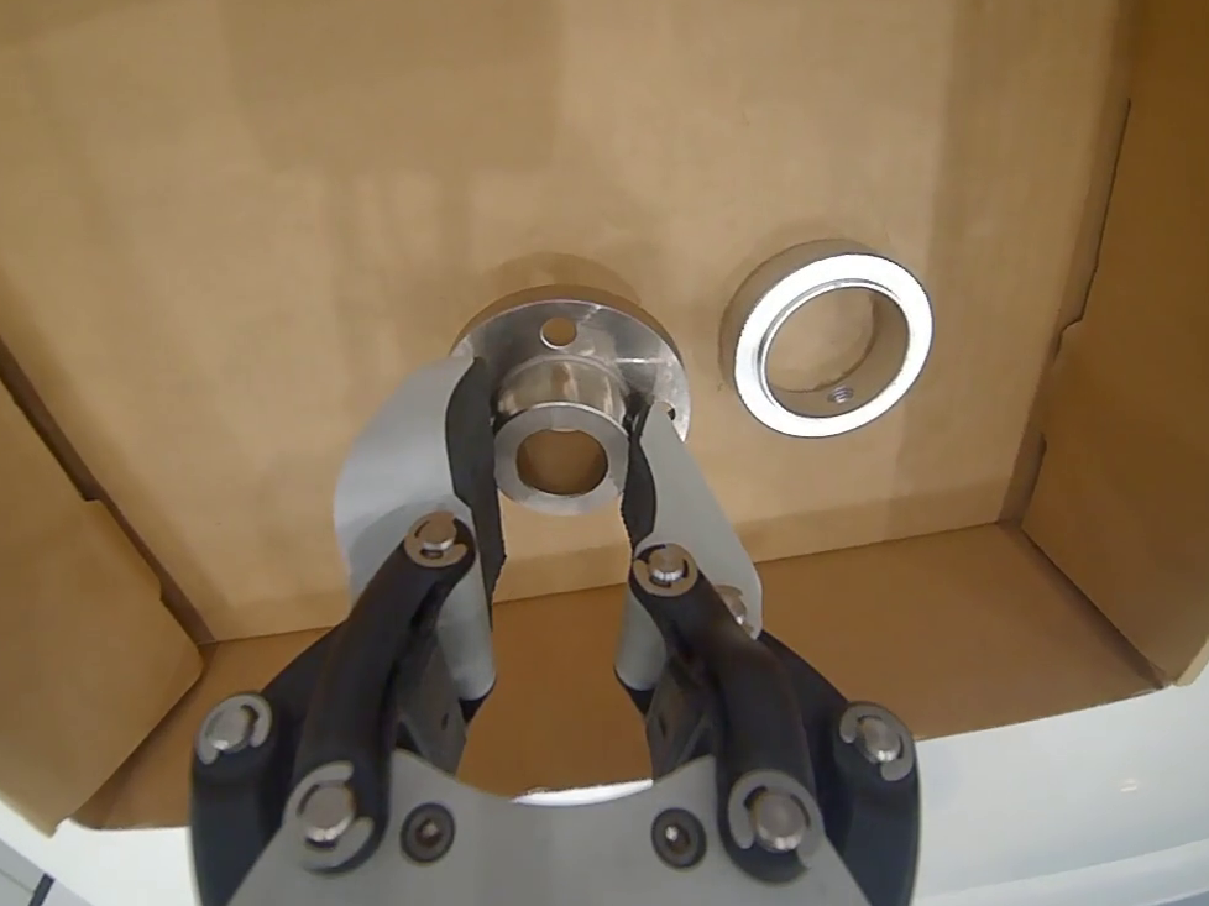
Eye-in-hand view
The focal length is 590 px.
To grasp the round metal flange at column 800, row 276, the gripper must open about 0.049 m.
